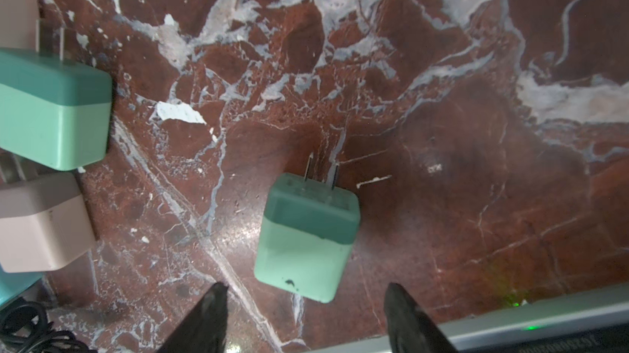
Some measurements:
Q: tool tip to the green plug at (x=311, y=219), in tool frame
(Unit: centimetres) Round it. Say it as you would aloud.
A: zero centimetres to the right; one centimetre up; two centimetres forward
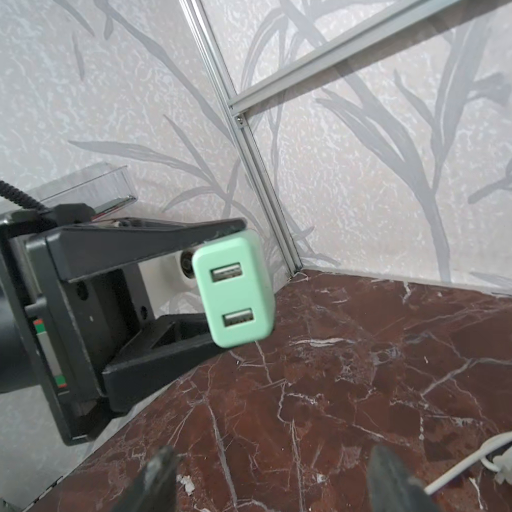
Q: tool tip to the green plug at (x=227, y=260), in tool frame
(Unit: centimetres) Round it. Say it as you would aloud.
A: one centimetre to the left; three centimetres up; six centimetres forward
